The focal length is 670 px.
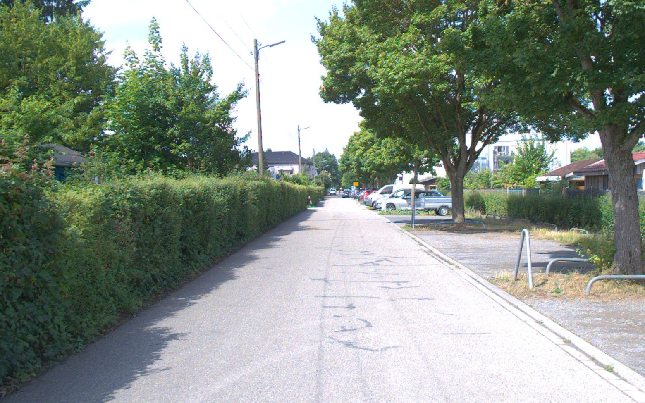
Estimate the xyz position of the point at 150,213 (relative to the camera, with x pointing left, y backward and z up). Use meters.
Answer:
(2.40, -9.42, -0.16)

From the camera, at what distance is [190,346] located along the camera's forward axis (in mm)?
6465

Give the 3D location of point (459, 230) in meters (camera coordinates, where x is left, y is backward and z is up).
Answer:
(-4.89, -23.75, -0.99)

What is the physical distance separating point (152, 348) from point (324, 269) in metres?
6.54

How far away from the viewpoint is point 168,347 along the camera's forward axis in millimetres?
6380

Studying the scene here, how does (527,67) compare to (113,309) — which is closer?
(113,309)

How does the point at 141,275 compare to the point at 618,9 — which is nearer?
the point at 618,9

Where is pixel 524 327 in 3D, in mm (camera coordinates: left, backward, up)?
(-2273, -7448, -1350)

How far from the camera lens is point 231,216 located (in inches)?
648

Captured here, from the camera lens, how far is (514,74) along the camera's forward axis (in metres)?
11.1

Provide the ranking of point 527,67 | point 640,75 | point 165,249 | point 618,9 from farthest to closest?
point 165,249 > point 527,67 > point 640,75 > point 618,9

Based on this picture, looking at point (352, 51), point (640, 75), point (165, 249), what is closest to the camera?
point (640, 75)

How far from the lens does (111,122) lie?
21675 millimetres

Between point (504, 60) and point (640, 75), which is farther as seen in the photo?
point (504, 60)

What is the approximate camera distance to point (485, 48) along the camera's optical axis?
1329 centimetres

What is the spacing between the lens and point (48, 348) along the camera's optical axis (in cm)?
597

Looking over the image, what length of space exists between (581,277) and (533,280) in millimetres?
1461

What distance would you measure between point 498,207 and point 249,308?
101 ft

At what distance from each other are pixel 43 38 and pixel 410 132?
52.4ft

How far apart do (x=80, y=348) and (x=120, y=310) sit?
165cm

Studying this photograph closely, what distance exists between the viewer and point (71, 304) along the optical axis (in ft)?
21.0

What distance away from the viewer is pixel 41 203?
5727 mm

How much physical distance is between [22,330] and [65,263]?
100 cm
